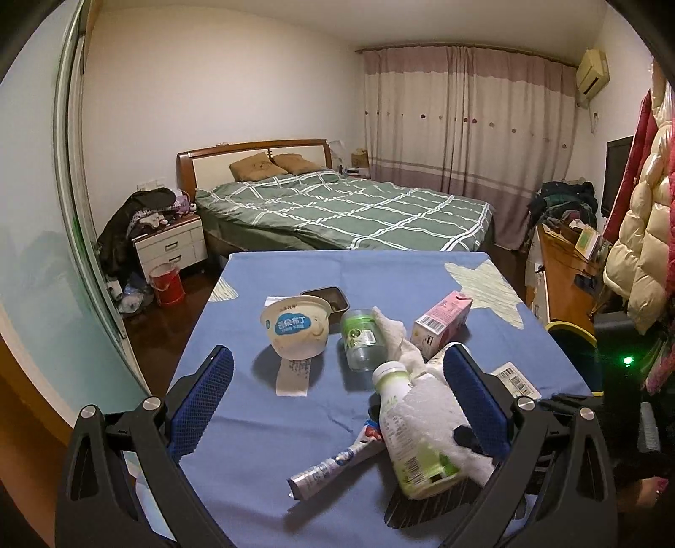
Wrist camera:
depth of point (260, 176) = 2.151m
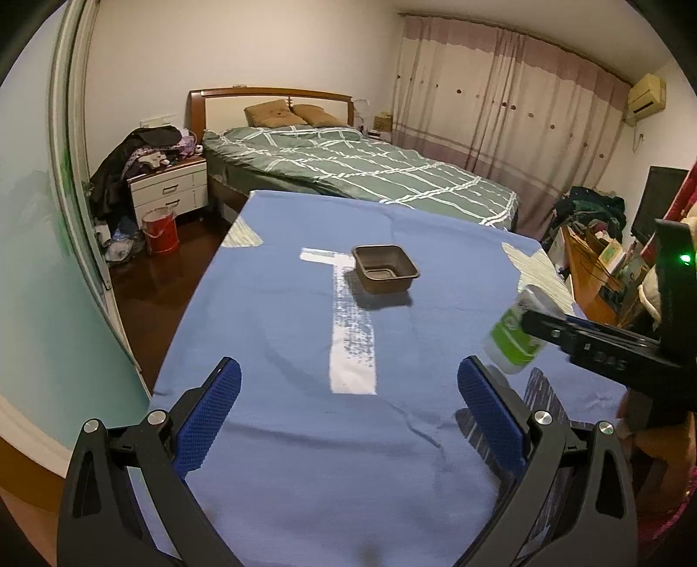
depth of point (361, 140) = 2.232m
